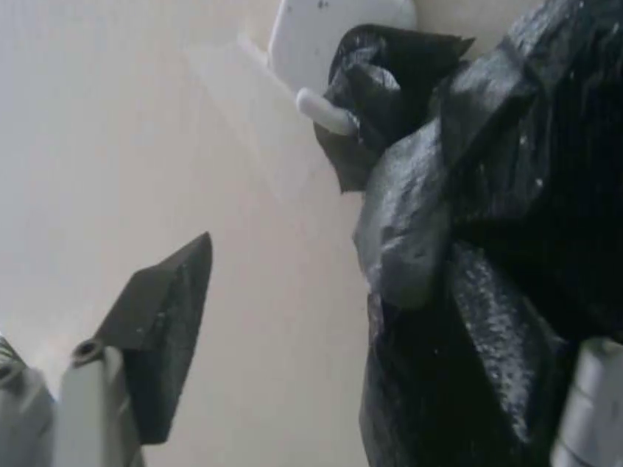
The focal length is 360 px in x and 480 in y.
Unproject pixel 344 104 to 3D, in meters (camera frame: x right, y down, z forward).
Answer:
(0.012, -0.035, 0.130)

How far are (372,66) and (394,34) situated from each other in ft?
0.042

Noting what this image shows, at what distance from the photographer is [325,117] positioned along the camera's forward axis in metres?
0.124

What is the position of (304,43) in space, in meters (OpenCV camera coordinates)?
(-0.003, -0.058, 0.149)

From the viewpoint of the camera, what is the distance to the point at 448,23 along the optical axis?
13.6cm

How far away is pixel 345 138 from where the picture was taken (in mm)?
130

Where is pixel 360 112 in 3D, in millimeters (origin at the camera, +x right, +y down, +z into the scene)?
(17, -32, 129)

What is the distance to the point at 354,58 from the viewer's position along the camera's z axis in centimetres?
13.3

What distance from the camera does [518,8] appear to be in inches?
4.93

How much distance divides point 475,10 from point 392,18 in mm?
29

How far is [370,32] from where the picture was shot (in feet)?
0.444

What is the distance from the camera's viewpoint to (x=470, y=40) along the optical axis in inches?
5.17

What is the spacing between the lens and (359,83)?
0.129 metres

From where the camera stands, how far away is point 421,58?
13.1 centimetres

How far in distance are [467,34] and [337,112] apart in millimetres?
55

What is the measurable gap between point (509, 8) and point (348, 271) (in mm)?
128
